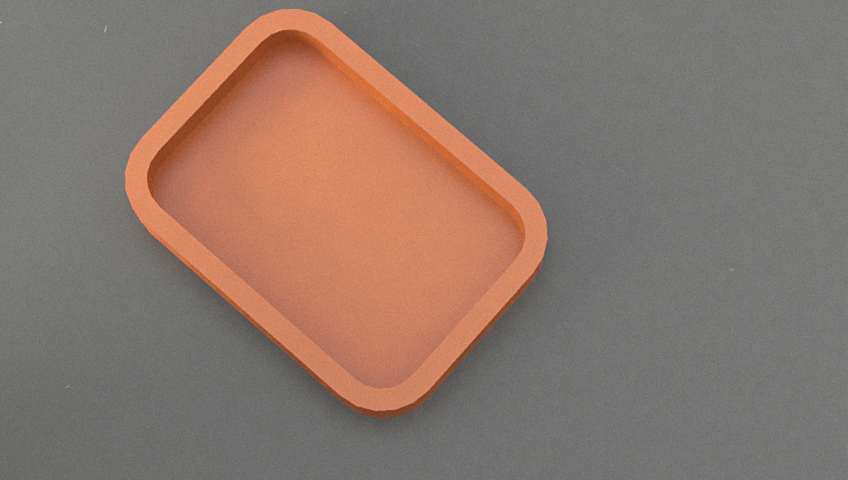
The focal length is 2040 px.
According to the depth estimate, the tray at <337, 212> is 66 cm from the camera.
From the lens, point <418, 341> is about 65 cm away.
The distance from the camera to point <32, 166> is 67 cm.
